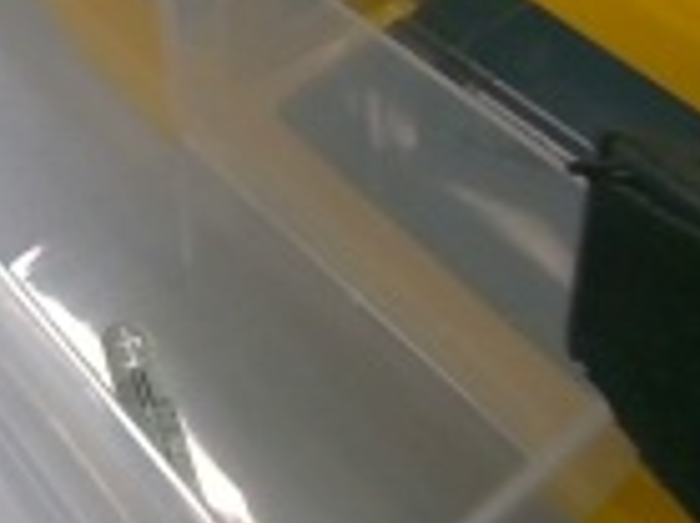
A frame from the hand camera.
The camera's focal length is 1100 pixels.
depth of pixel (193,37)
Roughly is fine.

22 cm

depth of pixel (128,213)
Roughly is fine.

27 cm

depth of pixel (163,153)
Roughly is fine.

28 cm

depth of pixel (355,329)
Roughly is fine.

26 cm

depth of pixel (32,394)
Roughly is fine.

13 cm

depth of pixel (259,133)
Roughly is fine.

22 cm

